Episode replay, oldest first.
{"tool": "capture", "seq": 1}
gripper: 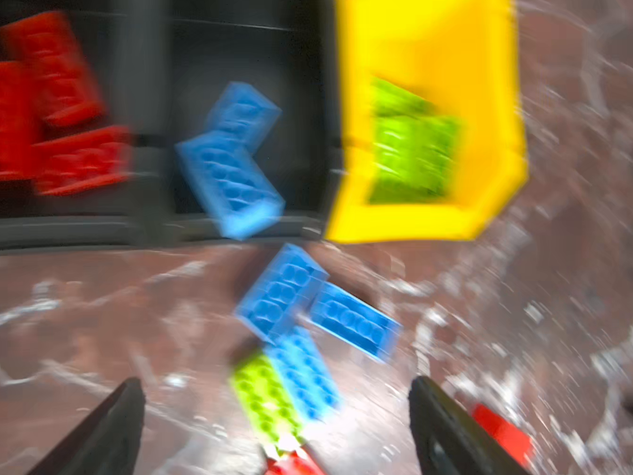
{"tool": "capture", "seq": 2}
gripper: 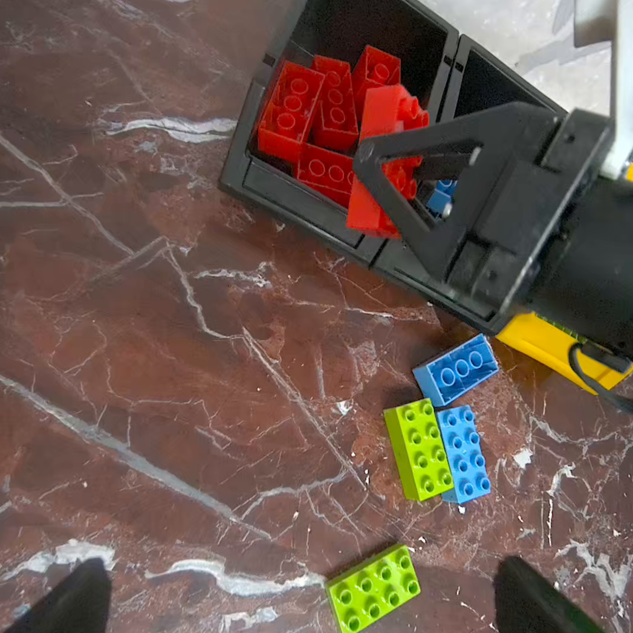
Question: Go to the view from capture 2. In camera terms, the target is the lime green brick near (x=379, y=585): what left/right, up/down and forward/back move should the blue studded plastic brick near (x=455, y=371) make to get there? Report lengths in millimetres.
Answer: 68 mm to the left, 134 mm down and 44 mm back

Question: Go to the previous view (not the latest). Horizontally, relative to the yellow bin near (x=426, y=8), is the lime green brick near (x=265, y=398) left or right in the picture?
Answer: Left

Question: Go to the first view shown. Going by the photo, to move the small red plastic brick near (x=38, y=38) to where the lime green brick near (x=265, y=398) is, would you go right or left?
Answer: Right

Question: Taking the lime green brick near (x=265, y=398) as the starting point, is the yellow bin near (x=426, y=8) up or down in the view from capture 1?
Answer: Up

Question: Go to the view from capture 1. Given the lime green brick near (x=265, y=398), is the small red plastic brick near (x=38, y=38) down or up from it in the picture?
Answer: Up

